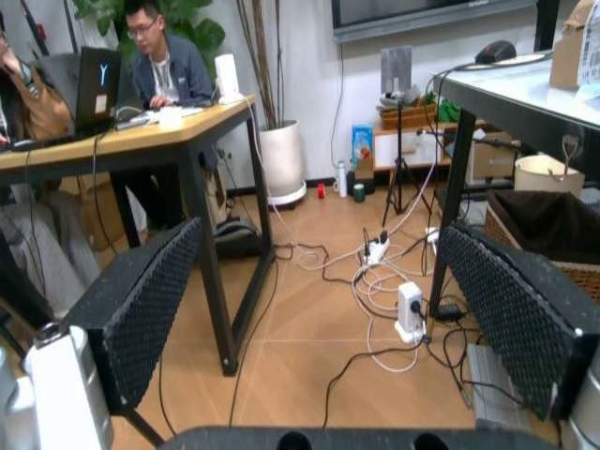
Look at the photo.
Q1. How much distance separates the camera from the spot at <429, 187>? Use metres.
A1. Approximately 2.299 metres.

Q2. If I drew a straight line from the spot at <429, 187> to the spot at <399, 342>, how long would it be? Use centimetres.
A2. ~136.7 centimetres

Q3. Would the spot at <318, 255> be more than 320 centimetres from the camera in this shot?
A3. No

